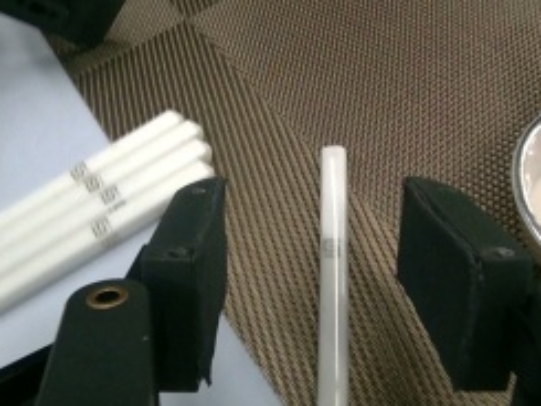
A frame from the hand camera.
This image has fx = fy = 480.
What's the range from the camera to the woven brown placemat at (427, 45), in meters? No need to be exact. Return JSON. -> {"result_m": 0.17}
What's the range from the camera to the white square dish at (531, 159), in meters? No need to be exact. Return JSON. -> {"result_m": 0.12}
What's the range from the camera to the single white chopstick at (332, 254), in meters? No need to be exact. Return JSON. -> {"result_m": 0.13}
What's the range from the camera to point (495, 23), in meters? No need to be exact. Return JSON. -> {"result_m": 0.17}
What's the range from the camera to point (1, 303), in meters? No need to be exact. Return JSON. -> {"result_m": 0.13}
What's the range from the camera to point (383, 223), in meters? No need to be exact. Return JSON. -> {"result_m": 0.13}
